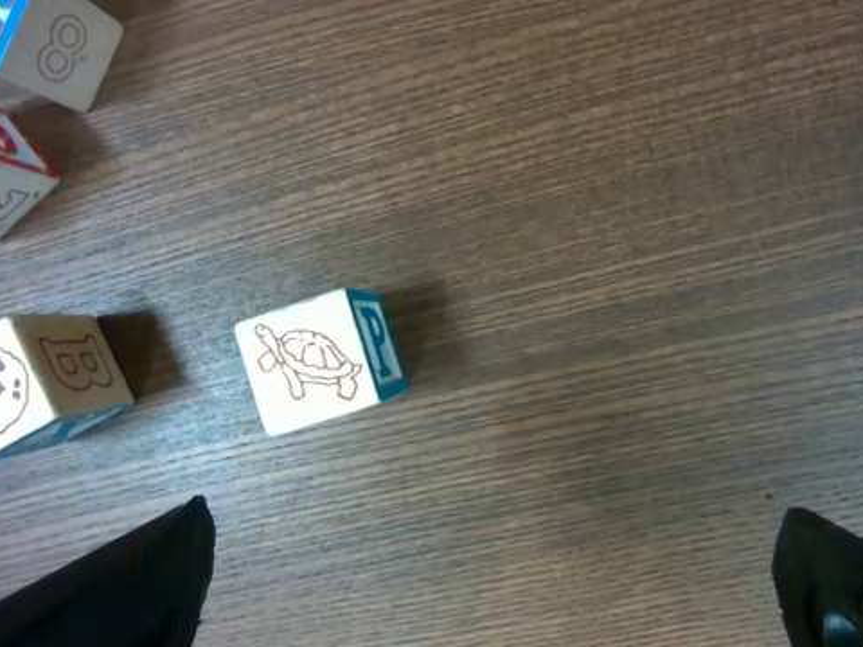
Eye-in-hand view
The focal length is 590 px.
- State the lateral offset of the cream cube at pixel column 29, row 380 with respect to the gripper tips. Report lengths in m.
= 0.121 left
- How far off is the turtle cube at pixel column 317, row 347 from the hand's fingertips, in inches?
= 2.7
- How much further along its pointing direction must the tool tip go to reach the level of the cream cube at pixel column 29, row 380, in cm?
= 5.7
